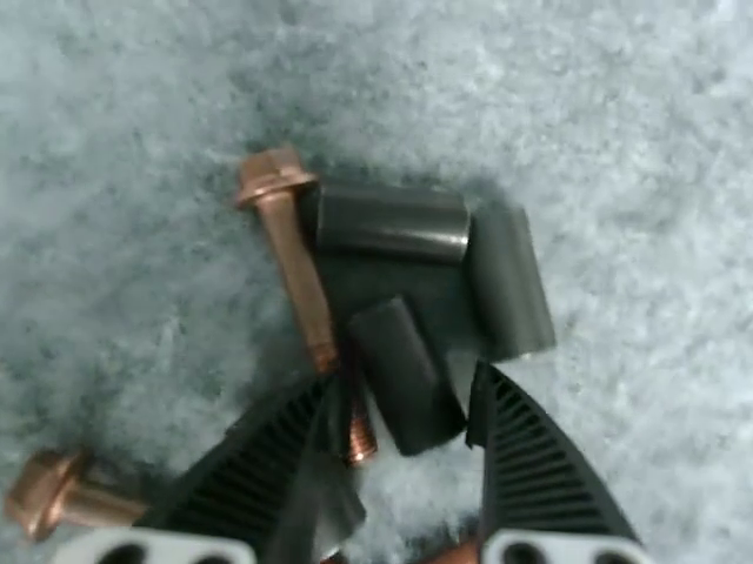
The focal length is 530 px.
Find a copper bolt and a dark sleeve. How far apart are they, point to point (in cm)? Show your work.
Copper bolt: pixel (292, 257), depth ≈ 12.1 cm
Dark sleeve: pixel (398, 351), depth ≈ 11.9 cm
Difference across the image ≈ 3.2 cm
Depth difference = 12.1 - 11.9 = 0.2 cm
Distance = √(difference across the image² + depth difference²) = √(3.2² + 0.2²) = 3.2 cm
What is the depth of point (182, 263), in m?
0.126
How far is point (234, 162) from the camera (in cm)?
12.8
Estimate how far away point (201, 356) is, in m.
0.125
